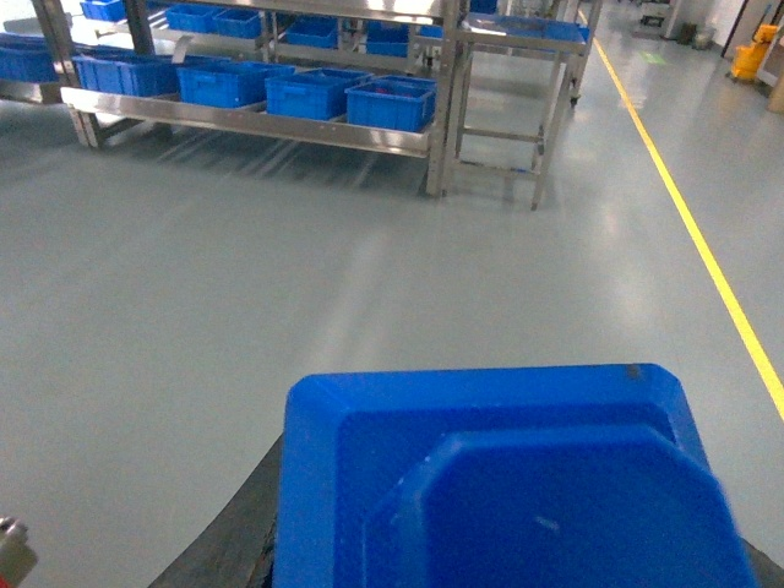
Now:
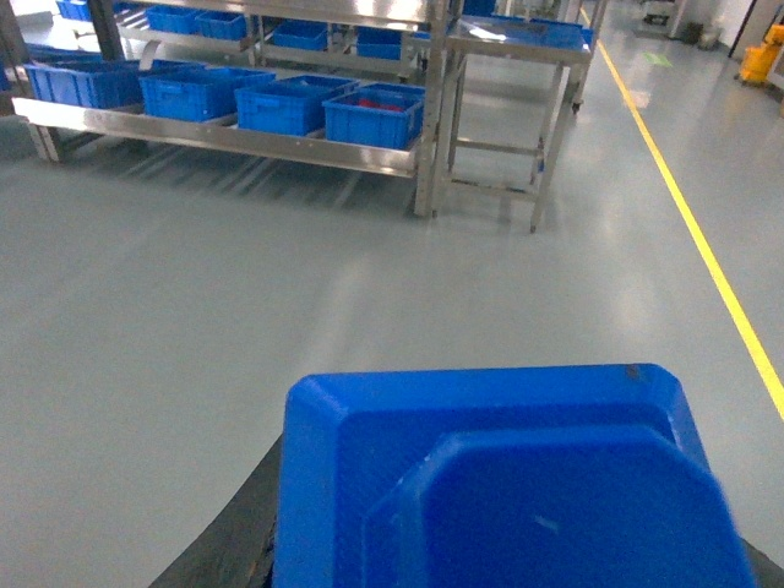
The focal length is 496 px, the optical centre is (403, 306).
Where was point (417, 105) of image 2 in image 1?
[429, 94]
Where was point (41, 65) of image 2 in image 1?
[87, 58]
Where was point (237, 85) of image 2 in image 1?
[263, 76]
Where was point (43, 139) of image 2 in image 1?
[84, 126]
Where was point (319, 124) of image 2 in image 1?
[340, 110]
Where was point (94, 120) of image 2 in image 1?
[135, 107]
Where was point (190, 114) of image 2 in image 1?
[223, 101]
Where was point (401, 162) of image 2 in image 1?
[415, 143]
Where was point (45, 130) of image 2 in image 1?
[87, 117]
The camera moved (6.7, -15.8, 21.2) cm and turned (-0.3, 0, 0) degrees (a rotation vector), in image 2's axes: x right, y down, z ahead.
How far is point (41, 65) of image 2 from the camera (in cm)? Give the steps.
In image 1: (87, 58)
Lens distortion: small
With the camera's turn undone = (87, 58) rotated by (0.3, 0, 0) degrees = (86, 55)
Shift in x = 86 - 41 = 45 px
Pixels from centre = 86 - 403 = -317 px
Depth = (focal length * move right - pixels from centre * move ahead) / shift = (496 * 6.7 - (-317) * 21.2) / 45 = (3323.2 - (-6720.4)) / 45 = 10043.6 / 45 = 223.2 cm
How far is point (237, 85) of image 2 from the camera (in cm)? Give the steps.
In image 1: (263, 76)
Lens distortion: small
With the camera's turn undone = (263, 76) rotated by (0.3, 0, 0) degrees = (263, 73)
Shift in x = 263 - 237 = 26 px
Pixels from centre = 263 - 403 = -140 px
Depth = (focal length * move right - pixels from centre * move ahead) / shift = (496 * 6.7 - (-140) * 21.2) / 26 = (3323.2 - (-2968)) / 26 = 6291.2 / 26 = 242.0 cm
